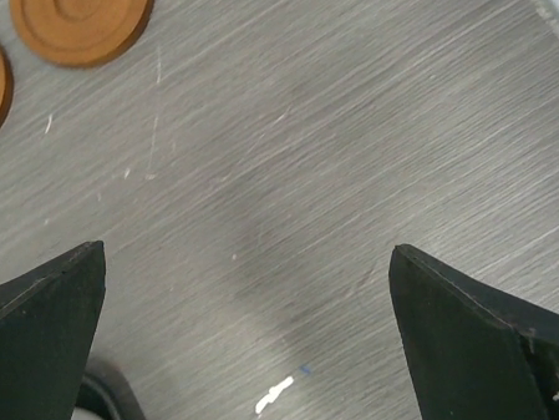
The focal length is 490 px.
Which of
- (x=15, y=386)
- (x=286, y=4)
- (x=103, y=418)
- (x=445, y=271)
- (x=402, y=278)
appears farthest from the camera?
(x=286, y=4)

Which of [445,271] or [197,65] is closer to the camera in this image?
[445,271]

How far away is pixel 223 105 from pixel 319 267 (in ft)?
0.42

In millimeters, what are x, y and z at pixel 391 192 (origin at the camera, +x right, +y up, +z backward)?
(72, 11, -321)

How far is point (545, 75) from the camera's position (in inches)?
12.55

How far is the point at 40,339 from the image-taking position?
4.05 inches

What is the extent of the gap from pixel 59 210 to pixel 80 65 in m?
0.10

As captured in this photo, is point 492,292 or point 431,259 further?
point 431,259

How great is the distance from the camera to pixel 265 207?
1.074ft

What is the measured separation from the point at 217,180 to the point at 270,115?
0.06 meters

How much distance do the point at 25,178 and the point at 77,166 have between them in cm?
4.1

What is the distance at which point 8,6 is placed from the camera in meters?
0.36

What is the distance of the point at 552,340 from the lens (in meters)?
0.08

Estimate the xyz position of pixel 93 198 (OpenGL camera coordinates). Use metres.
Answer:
(-0.131, 0.008, -0.338)

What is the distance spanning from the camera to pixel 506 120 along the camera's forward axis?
0.32 meters

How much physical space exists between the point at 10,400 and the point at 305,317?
241mm

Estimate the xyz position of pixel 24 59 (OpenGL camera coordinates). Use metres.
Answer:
(-0.192, 0.113, -0.352)

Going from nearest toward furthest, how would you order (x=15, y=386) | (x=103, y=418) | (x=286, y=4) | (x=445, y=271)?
(x=15, y=386), (x=445, y=271), (x=103, y=418), (x=286, y=4)

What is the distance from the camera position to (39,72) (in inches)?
13.77

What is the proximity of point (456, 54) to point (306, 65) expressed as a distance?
0.10 meters

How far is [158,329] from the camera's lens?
327 mm

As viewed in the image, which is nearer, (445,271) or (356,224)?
(445,271)

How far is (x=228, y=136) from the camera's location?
0.33 m
